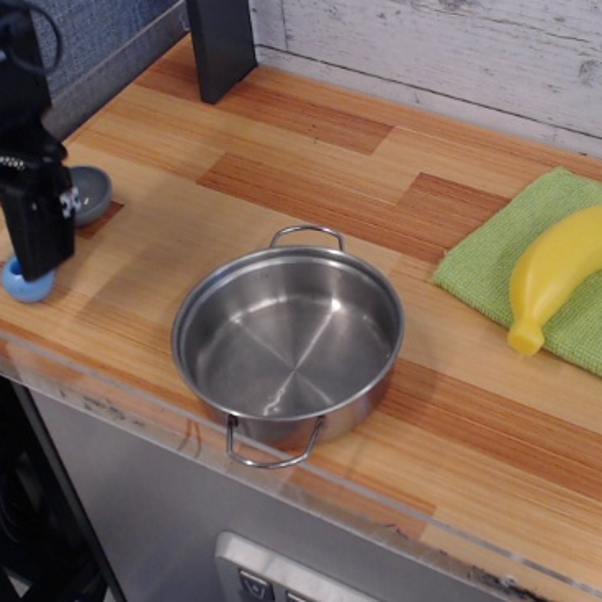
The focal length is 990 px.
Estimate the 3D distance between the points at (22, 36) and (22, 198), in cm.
6.9
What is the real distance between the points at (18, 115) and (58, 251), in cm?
6.2
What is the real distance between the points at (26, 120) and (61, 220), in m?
0.046
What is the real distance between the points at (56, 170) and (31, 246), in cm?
3.7
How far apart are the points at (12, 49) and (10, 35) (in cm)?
0.6
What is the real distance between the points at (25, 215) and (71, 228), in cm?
3.2
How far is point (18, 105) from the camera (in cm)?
42.5
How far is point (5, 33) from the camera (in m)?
0.408
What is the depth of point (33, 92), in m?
0.430
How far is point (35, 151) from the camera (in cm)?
40.5
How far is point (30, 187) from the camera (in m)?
0.410
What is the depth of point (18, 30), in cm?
41.3
